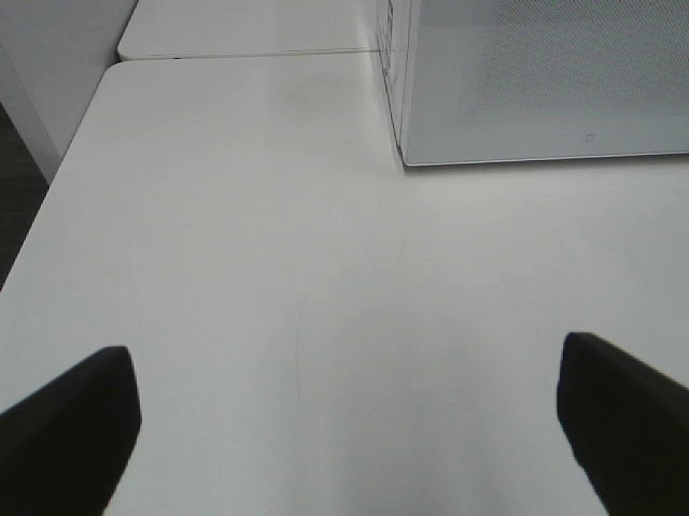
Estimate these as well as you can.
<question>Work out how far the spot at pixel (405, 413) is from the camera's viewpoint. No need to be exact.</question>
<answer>~37 cm</answer>
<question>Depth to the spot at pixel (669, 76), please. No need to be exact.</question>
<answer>~46 cm</answer>
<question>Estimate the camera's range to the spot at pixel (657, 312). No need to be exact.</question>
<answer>~42 cm</answer>
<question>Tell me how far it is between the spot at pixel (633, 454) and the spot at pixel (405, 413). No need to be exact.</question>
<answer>~29 cm</answer>
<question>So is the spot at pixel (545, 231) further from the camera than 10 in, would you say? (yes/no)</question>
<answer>yes</answer>
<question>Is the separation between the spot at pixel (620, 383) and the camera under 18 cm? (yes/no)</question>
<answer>yes</answer>
